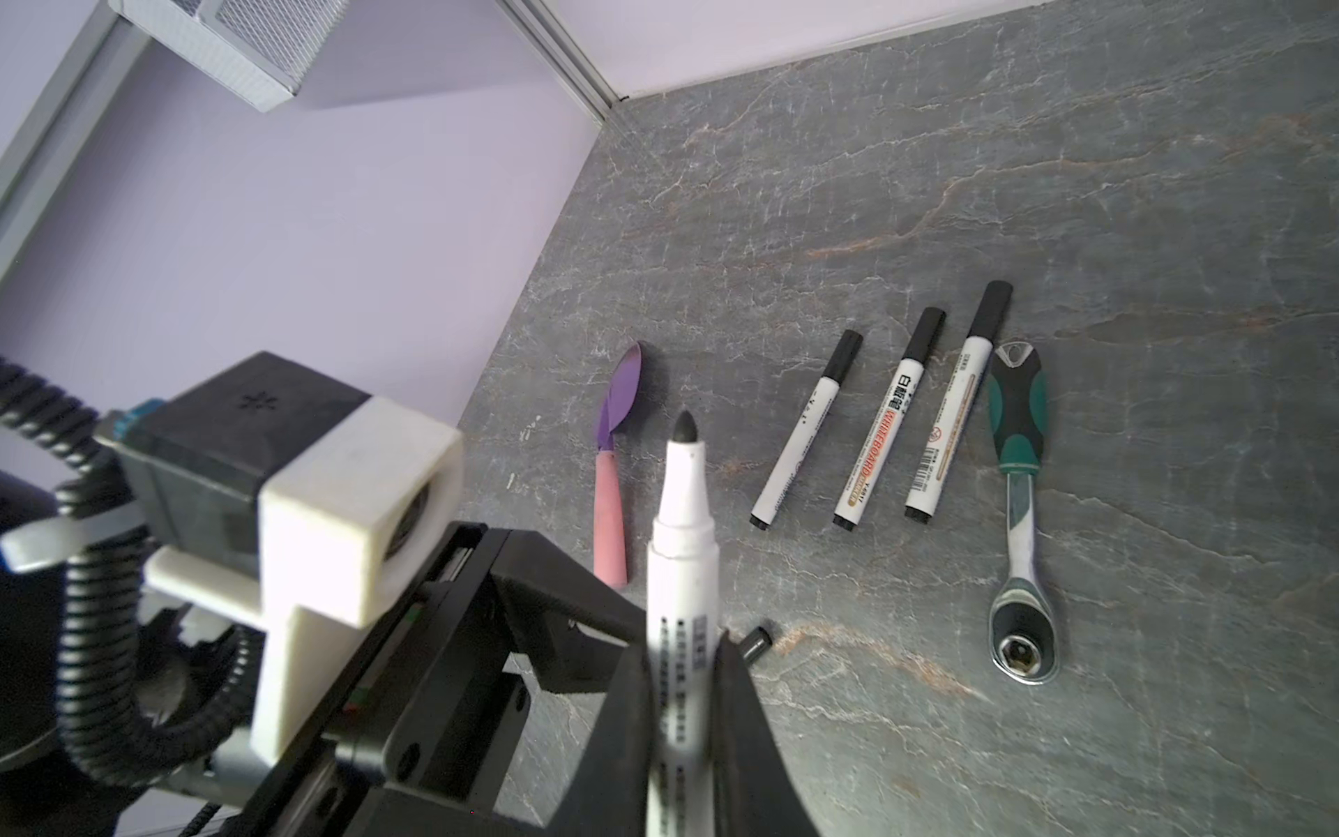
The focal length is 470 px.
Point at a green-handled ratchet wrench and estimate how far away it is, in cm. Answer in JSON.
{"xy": [1025, 646], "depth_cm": 19.8}
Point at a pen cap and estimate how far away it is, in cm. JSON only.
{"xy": [844, 356], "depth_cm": 31.3}
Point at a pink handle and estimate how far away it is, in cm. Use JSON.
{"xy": [611, 562], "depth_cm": 35.8}
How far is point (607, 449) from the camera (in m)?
0.395
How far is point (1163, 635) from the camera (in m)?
0.194
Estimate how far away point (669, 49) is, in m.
0.547
